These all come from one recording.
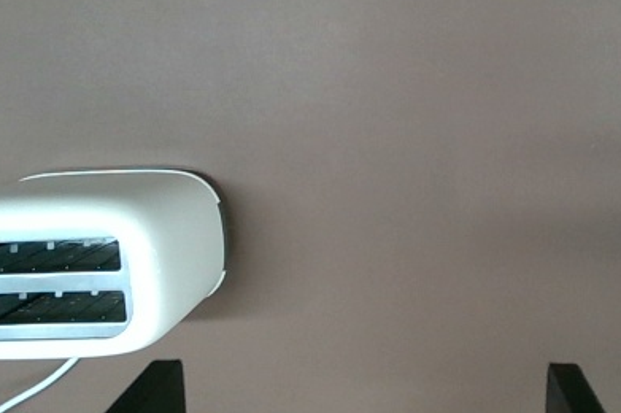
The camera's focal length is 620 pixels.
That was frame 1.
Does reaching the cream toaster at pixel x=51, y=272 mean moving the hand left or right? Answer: Left
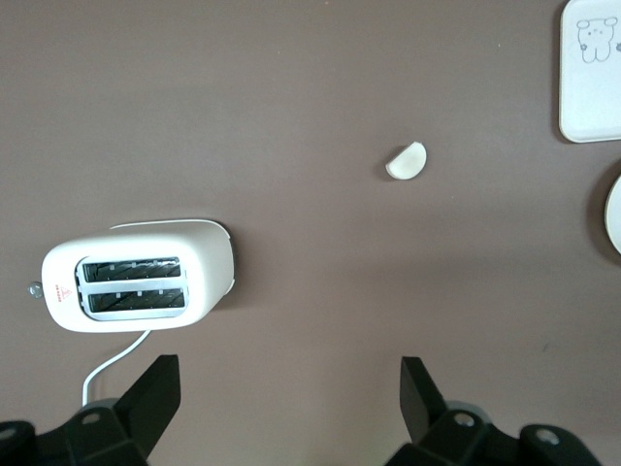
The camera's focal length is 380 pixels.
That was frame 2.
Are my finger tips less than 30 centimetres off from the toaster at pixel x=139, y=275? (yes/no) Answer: No
